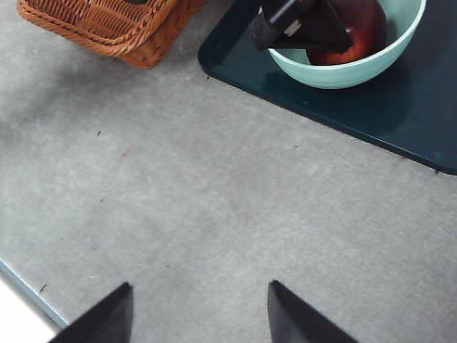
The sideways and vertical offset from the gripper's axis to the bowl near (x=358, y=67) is 11.1 centimetres right and 5.0 centimetres up.
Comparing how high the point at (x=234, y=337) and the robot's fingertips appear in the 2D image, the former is lower.
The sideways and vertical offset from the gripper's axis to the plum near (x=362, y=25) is 12.0 centimetres right and 7.7 centimetres up.
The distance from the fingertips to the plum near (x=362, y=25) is 27.0 centimetres.
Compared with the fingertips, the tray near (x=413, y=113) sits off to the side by 16.4 centimetres right.
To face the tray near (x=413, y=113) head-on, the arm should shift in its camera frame up.
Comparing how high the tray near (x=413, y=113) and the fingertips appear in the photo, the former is higher.
